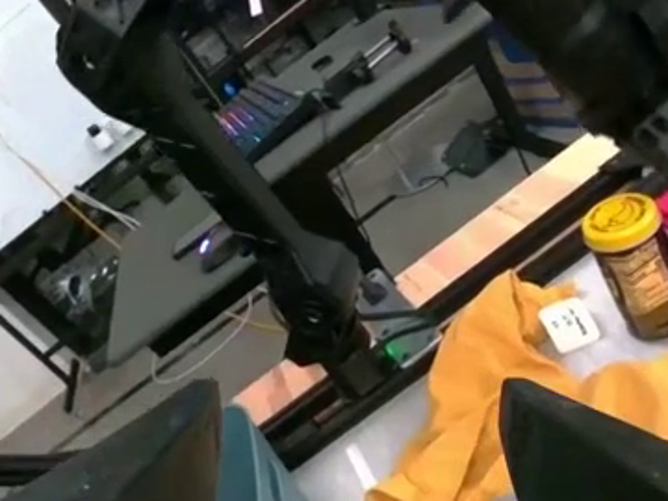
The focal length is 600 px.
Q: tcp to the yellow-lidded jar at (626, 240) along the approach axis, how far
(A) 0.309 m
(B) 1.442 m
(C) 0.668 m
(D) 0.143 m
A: A
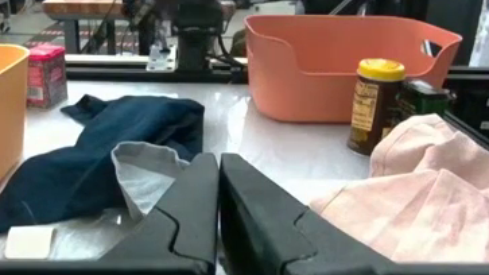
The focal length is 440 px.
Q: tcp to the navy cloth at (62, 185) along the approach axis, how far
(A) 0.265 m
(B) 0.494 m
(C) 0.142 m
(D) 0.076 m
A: A
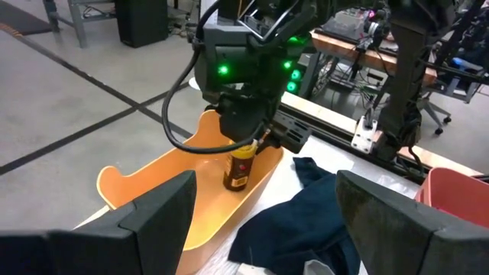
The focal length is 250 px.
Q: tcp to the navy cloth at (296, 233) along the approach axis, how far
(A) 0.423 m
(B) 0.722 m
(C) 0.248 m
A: C
